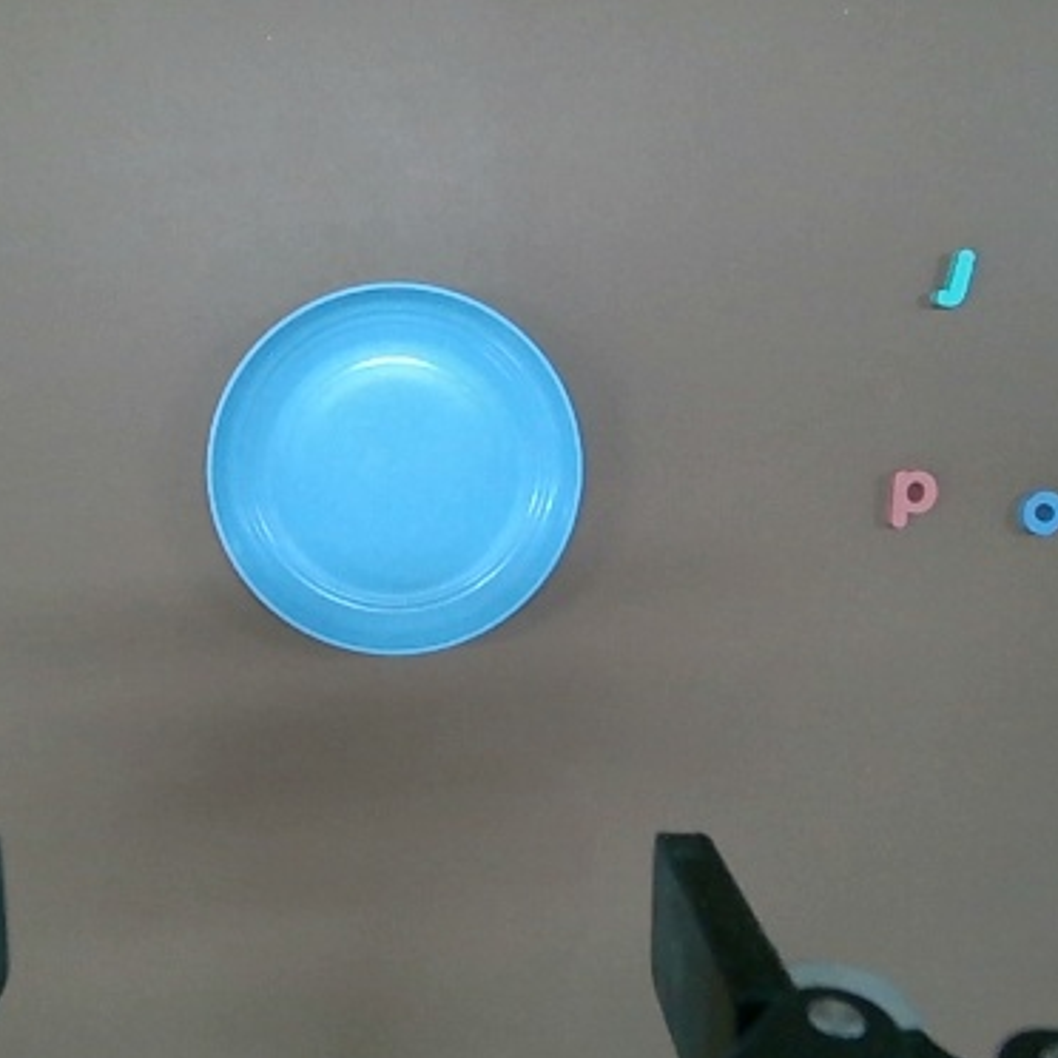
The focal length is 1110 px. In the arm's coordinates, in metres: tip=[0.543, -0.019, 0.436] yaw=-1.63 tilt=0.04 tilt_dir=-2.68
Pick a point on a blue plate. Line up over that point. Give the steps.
Blue plate: pixel (396, 445)
Where the gripper would land: (364, 455)
Gap right in the image ≈ 0.018 m
Gap up in the image ≈ 0.005 m
Image right, in the arm's axes = (cos(yaw), sin(yaw)) = (cos(-1.63), sin(-1.63)) = (-0.059, -0.998)
Image up, in the arm's axes = (-sin(yaw), cos(yaw)) = (0.998, -0.059)
Move = gap right · image right + gap up · image up = 0.018 · (-0.059, -0.998) + 0.005 · (0.998, -0.059) = (0.004, -0.018) m
New position = tip + move = (0.543, -0.019) + (0.004, -0.018) = (0.547, -0.037) m
Length of the move = √(0.004² + (-0.018)²) = 0.018 m
Already lined up (within 0.02 m)? 0.018 < 0.02, so yes
